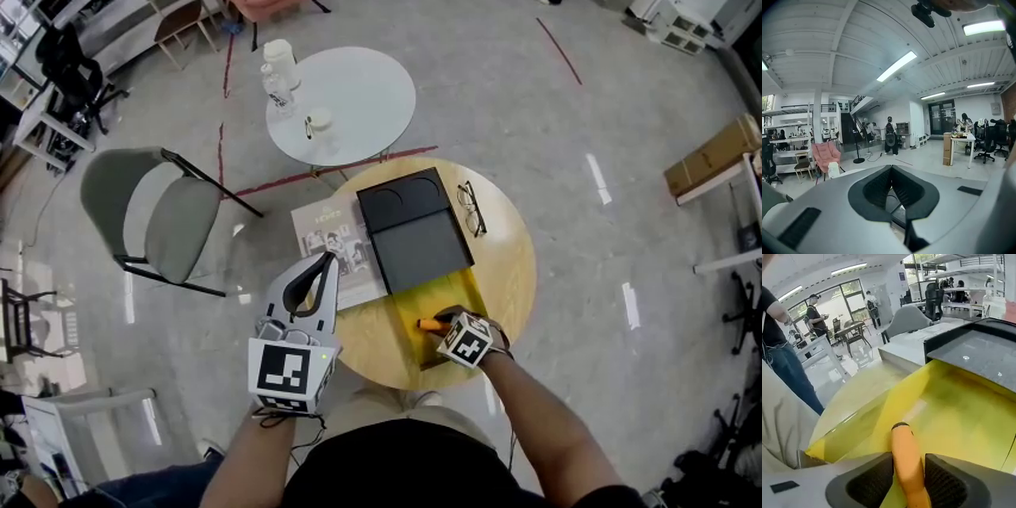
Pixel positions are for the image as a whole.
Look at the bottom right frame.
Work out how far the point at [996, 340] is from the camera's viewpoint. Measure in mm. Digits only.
134
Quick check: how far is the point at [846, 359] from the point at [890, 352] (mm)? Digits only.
3332
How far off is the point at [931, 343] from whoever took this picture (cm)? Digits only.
15.0
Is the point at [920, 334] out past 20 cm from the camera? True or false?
true
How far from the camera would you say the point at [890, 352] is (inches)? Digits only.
10.6
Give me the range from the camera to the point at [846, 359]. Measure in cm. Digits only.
331.0
